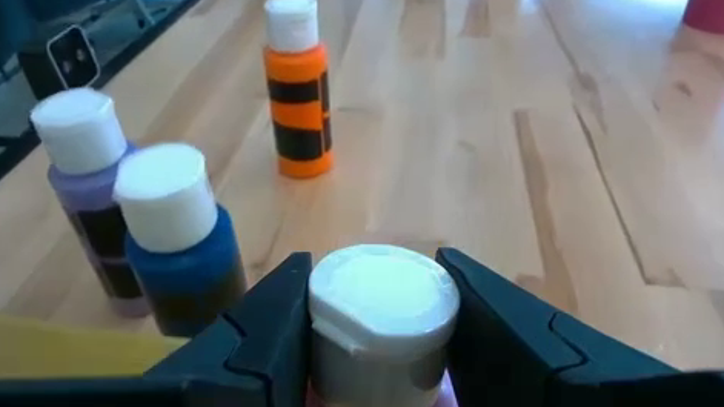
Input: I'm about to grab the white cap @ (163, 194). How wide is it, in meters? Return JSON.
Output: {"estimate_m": 0.024}
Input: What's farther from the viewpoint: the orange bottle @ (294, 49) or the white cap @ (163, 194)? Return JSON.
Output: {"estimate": "orange bottle"}
